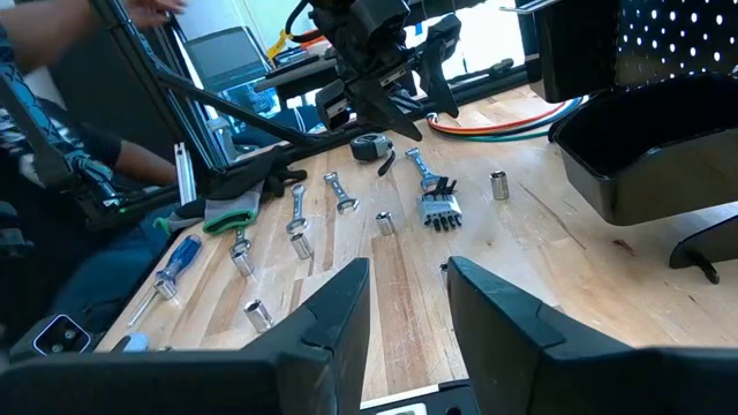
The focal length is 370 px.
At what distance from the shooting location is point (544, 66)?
0.369 m

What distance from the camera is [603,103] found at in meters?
0.282

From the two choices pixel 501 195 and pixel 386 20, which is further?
pixel 501 195

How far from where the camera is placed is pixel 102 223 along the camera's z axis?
2.576 feet

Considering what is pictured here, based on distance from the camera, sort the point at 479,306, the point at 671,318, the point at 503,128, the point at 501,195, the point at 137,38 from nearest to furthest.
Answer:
the point at 479,306 → the point at 671,318 → the point at 501,195 → the point at 503,128 → the point at 137,38

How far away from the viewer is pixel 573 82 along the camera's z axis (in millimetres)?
368

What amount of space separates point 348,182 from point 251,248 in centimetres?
17.2

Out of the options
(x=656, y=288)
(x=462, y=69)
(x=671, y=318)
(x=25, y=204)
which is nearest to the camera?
(x=671, y=318)

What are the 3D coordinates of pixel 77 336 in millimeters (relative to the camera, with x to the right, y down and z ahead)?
(-309, 130, 383)

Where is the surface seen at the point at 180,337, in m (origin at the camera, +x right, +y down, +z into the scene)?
(-0.196, 0.128, 0.372)

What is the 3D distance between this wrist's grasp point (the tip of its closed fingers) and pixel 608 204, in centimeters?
19.0

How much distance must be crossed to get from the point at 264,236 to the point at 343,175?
0.167 m

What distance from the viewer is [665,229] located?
0.293 meters

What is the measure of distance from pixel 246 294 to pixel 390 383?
0.691 feet

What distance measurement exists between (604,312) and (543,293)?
0.042 metres

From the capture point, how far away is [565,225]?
0.335 meters

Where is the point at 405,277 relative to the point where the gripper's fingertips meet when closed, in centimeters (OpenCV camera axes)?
(1.7, 4.3, 23.4)

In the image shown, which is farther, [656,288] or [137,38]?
[137,38]

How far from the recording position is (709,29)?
263 millimetres

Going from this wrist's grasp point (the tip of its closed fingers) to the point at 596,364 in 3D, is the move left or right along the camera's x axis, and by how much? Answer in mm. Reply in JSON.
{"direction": "right", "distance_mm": 16}

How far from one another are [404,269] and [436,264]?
0.031 metres

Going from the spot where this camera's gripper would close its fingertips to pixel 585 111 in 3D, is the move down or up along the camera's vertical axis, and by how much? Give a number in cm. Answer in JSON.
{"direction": "up", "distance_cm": 9.5}

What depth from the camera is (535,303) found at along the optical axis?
75 mm

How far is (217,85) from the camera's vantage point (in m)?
2.835

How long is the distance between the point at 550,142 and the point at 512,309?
1.518ft

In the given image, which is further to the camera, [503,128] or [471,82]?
[471,82]

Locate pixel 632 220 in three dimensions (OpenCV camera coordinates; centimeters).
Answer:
(16.4, 0.7, 23.6)
